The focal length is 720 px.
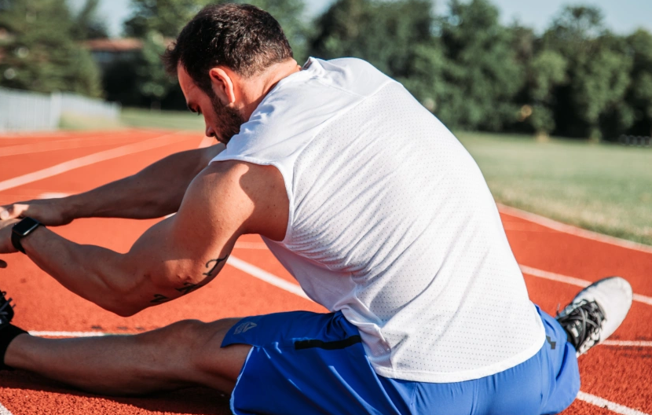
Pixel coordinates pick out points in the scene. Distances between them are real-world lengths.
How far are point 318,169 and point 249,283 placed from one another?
339cm

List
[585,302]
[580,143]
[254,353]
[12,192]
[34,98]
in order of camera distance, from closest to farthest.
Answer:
[254,353] → [585,302] → [12,192] → [34,98] → [580,143]

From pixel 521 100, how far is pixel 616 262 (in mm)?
74859

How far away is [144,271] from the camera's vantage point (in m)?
2.39

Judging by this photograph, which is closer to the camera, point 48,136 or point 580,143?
point 48,136

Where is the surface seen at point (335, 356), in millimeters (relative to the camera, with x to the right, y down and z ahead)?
(31, 508, 2460)

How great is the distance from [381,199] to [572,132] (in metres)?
79.2

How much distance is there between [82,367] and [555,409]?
1881 mm

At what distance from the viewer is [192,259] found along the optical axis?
2312mm

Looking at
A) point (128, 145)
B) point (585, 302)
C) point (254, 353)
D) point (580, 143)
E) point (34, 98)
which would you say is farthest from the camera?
point (580, 143)

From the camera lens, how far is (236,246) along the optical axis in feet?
22.6

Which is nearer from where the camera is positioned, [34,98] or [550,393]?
[550,393]

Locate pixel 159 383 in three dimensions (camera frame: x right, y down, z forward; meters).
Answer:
(-0.64, 0.68, 2.79)

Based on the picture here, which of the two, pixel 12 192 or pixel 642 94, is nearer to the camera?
pixel 12 192

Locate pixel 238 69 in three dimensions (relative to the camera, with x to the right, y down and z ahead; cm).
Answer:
(-29, -46, 237)

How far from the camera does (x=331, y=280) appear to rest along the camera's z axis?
97.5 inches

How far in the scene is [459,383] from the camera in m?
2.43

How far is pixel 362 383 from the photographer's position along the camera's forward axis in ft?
8.03

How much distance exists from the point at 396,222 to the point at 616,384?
6.06 feet

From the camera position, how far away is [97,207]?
326 centimetres

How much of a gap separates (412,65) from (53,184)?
203 ft

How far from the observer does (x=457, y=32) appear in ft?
244

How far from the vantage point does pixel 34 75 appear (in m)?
62.7
